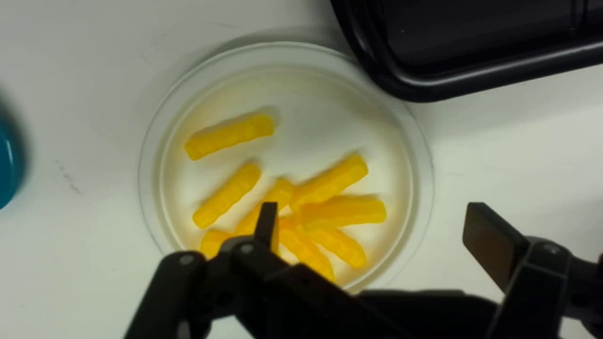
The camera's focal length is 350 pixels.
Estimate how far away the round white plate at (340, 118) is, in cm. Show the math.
True span ≈ 17.3 cm
Edge pixels: (148, 131), (433, 187)
Apparent span = sqrt((433 - 148)^2 + (187 - 131)^2) = 290 px
Depth = focal length * true span / apparent span = 350 * 17.3 / 290 = 20.9 cm
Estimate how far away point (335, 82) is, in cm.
19.5
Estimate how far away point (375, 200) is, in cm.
21.8
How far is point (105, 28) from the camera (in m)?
0.186
